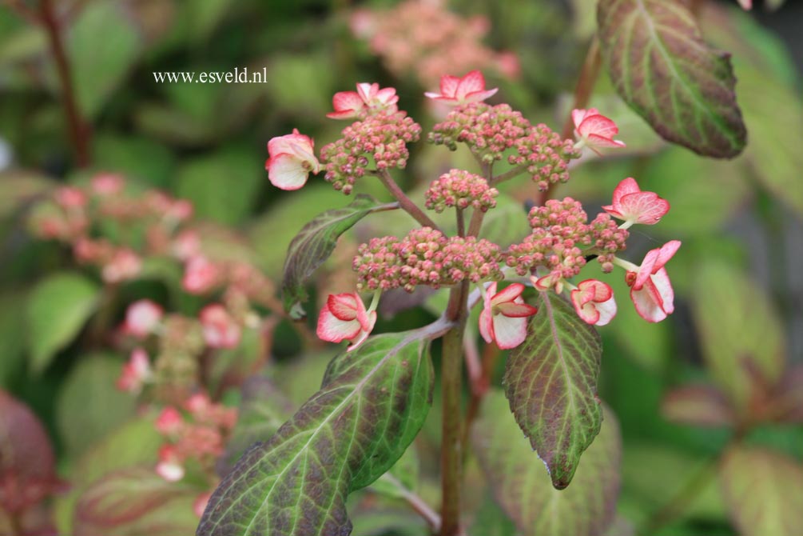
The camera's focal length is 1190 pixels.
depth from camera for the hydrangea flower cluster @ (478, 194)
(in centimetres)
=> 28.6 centimetres.
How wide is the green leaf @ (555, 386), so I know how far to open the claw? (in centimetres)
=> 2.1 centimetres.
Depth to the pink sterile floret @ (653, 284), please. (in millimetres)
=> 277 millimetres.
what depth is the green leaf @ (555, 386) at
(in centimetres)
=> 27.3 centimetres.
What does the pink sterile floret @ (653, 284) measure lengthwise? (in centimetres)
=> 1.8 centimetres.
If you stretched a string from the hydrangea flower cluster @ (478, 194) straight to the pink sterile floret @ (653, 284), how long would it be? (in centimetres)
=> 4.7 centimetres.
